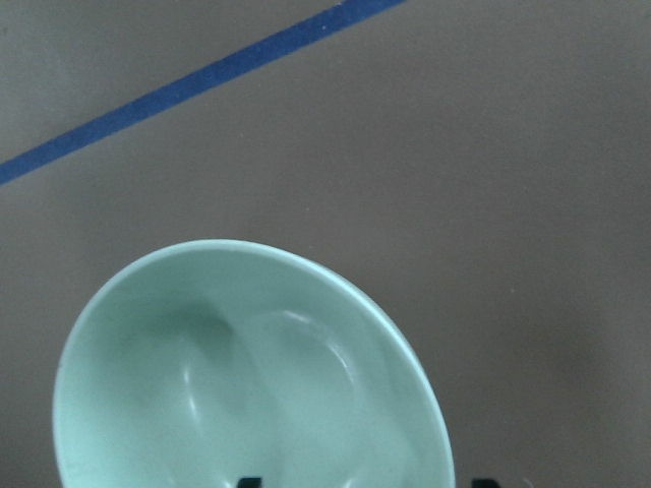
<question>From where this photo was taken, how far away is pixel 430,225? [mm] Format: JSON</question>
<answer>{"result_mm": 178}</answer>
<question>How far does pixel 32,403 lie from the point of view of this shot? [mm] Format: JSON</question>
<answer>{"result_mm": 243}</answer>
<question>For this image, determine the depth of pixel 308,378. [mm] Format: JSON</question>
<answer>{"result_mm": 183}</answer>
